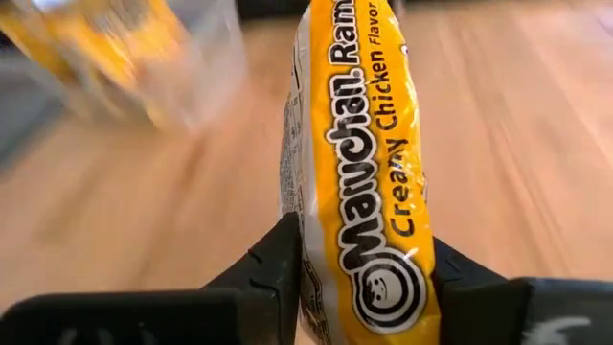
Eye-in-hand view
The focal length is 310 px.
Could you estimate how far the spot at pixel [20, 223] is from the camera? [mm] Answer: about 274 millimeters
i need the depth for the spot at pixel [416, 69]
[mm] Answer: about 321 millimeters
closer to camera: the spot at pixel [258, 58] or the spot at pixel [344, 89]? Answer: the spot at pixel [344, 89]
